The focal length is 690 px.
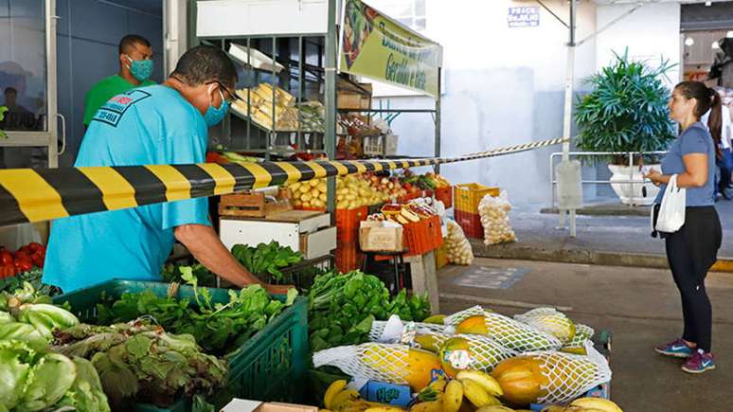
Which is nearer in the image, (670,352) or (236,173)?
(236,173)

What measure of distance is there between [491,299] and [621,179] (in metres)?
7.10

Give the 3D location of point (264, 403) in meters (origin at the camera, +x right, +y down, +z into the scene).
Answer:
(-0.22, 0.42, 1.46)

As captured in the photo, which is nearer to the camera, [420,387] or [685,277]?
[420,387]

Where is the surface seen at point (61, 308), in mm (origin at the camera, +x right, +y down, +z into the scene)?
(-789, 264, 1791)

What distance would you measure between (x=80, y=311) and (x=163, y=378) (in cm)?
81

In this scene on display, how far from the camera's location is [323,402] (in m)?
2.11

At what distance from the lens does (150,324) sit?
1.83 meters

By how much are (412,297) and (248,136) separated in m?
3.66

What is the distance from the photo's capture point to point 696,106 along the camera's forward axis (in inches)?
194

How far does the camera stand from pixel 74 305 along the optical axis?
211cm

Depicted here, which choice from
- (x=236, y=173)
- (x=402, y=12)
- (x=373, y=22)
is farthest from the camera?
(x=402, y=12)

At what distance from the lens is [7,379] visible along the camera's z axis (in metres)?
1.20

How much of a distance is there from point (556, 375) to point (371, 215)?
438 cm

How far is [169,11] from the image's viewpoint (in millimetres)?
6465

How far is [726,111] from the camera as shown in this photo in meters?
14.9

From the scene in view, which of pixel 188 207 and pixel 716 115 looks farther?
pixel 716 115

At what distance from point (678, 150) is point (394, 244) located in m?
2.38

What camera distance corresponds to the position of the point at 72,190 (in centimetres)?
123

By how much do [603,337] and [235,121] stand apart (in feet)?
17.1

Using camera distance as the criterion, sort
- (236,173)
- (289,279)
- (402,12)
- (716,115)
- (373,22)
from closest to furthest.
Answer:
(236,173)
(289,279)
(716,115)
(373,22)
(402,12)

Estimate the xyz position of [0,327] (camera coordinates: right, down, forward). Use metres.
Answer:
(-0.80, 0.26, 1.51)

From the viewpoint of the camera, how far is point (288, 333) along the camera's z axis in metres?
2.04
